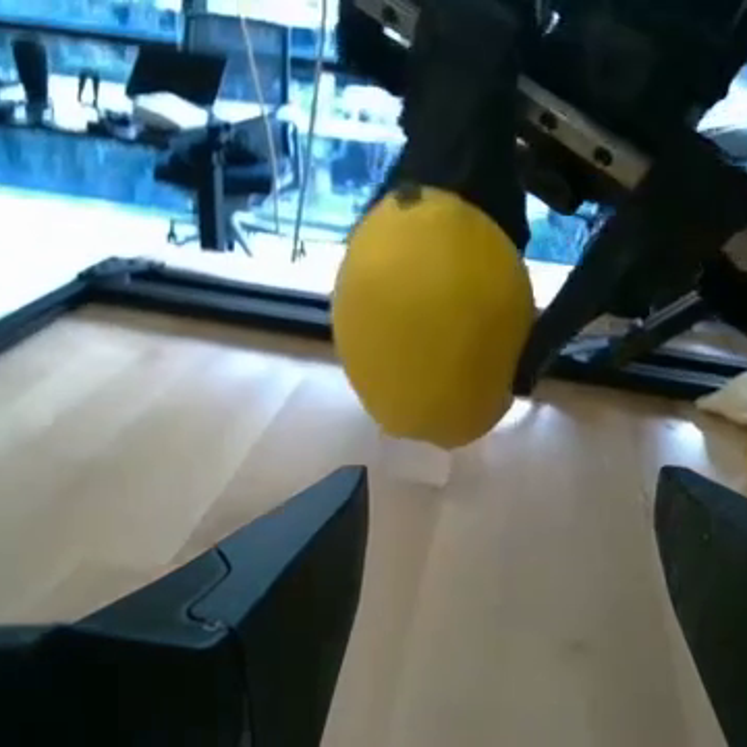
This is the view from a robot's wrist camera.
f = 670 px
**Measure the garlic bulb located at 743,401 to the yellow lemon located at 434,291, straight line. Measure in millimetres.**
approx 483 millimetres

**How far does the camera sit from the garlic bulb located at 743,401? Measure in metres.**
The camera is 0.568 metres from the garlic bulb located at 743,401.

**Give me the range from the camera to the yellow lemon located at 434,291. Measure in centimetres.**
Roughly 15.6 centimetres from the viewpoint.

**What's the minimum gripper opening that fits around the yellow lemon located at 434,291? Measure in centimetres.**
My estimate is 4.9 centimetres.

